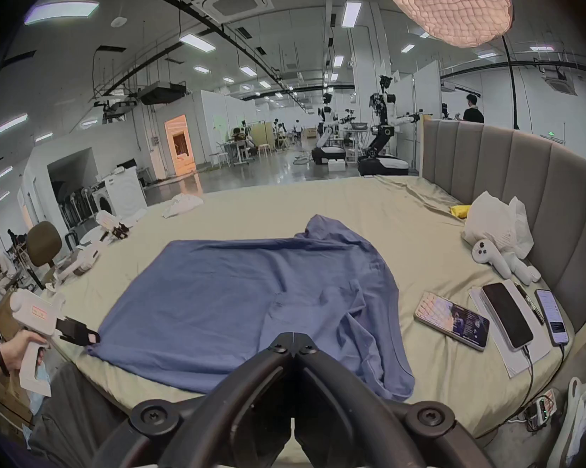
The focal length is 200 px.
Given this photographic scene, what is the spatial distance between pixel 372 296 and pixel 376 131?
268.1 centimetres

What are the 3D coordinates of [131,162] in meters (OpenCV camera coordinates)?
(-5.707, -2.634, 5.360)

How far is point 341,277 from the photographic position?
40.1 cm

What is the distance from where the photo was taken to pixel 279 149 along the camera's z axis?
6.545 m

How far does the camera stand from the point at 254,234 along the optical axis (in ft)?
2.012

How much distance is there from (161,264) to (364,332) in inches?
22.81

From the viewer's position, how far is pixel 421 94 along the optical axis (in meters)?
2.132

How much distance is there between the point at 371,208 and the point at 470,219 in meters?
0.345

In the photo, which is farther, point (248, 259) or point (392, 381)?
point (248, 259)

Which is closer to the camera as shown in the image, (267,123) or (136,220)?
(136,220)

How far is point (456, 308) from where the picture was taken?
0.270 m

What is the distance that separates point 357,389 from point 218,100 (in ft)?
27.383

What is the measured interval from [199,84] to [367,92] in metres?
5.768

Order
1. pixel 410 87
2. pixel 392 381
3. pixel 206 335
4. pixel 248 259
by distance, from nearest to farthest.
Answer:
pixel 392 381 < pixel 206 335 < pixel 248 259 < pixel 410 87

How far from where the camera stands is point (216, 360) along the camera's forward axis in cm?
25.8

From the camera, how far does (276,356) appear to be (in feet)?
0.259

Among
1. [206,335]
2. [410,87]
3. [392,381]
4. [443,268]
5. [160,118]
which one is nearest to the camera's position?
[392,381]

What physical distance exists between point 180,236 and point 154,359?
517 millimetres

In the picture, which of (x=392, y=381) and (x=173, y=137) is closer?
(x=392, y=381)

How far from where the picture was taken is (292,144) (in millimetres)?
6519

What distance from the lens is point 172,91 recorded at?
15.986 ft

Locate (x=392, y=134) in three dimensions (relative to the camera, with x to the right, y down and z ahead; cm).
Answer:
(131.1, -134.1, 225.7)

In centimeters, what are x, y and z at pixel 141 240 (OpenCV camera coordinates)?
(-66.6, 1.6, 72.2)
